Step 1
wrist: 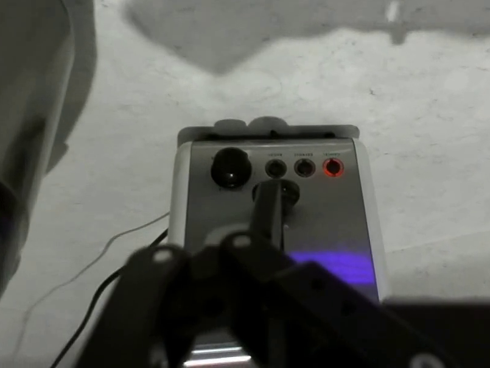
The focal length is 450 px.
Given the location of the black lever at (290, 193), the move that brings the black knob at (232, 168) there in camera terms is 43 mm right, 18 mm down and 2 mm forward.
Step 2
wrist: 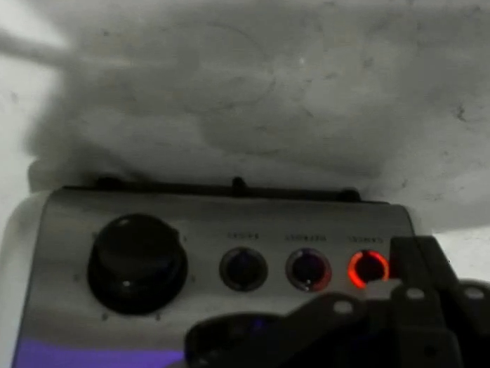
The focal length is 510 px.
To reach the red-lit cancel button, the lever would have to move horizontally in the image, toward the right.
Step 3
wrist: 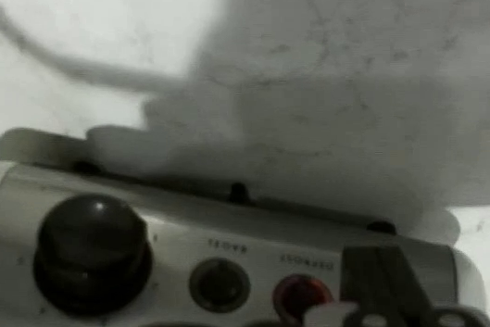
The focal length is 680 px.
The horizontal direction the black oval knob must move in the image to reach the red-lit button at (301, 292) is right.
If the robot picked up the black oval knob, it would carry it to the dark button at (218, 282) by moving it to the right in the frame.
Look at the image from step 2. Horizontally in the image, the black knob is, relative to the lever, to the left.
